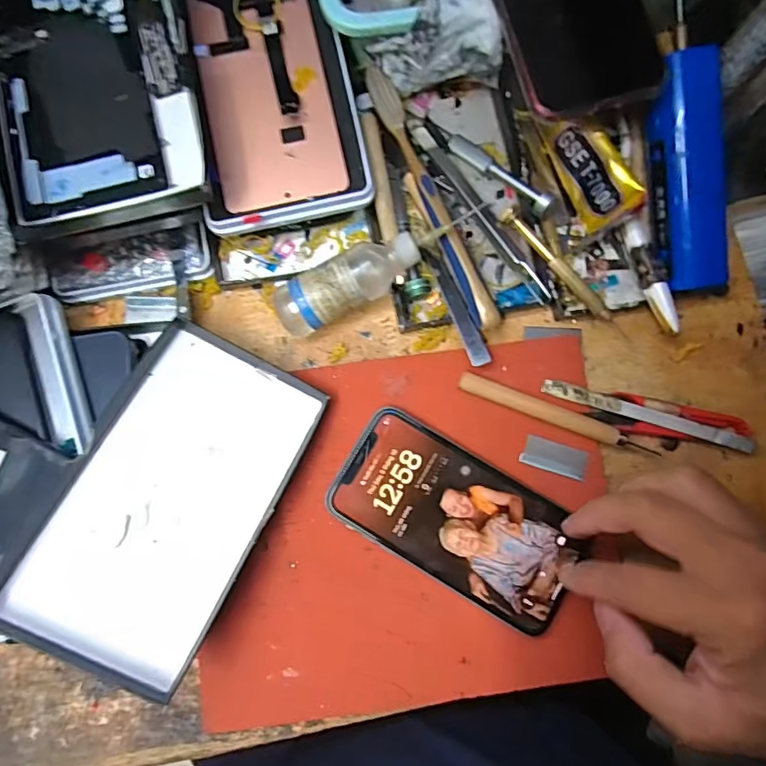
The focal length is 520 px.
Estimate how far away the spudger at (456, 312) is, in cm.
32.6
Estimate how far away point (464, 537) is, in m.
0.305
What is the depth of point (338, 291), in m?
0.303
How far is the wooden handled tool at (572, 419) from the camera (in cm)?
32.0
